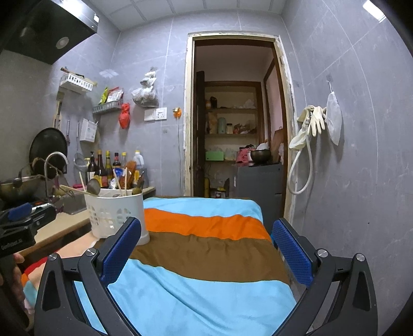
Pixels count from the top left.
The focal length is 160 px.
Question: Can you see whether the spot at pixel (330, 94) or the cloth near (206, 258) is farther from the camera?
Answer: The spot at pixel (330, 94).

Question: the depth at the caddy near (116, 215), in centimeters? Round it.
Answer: About 32 centimeters.

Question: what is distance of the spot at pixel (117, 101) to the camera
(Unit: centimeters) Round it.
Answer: About 96 centimeters.

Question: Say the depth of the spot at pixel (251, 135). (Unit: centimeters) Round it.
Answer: About 225 centimeters.

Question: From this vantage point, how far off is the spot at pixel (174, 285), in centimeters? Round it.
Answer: About 20 centimeters.

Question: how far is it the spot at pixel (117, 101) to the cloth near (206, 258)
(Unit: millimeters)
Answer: About 1161 millimeters.

